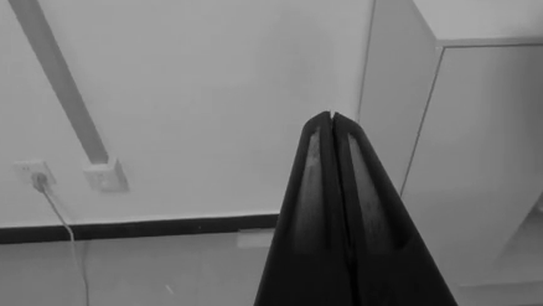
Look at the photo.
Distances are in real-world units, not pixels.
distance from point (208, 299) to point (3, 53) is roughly 0.8 m
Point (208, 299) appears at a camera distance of 1.2 m.
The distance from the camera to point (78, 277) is 1.3 m.
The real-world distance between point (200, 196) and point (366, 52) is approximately 0.6 m.
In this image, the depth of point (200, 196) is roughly 1.2 m.
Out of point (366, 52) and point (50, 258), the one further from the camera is point (50, 258).
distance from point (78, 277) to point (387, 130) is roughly 1.0 m
